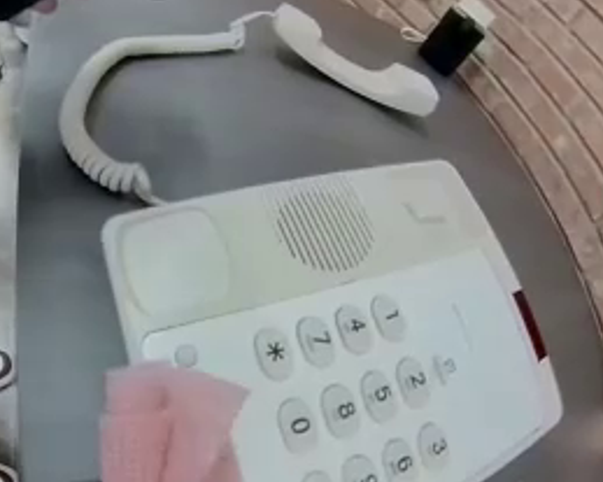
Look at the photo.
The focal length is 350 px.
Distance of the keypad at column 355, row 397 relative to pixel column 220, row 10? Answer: 42.5 cm
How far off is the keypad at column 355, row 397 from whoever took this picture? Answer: 14.1 cm
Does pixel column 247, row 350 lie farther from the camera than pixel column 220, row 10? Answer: No
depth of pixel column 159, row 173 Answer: 19.6 cm
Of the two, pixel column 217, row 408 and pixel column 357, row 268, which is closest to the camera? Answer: Pixel column 217, row 408
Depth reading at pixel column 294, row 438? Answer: 12.3 cm
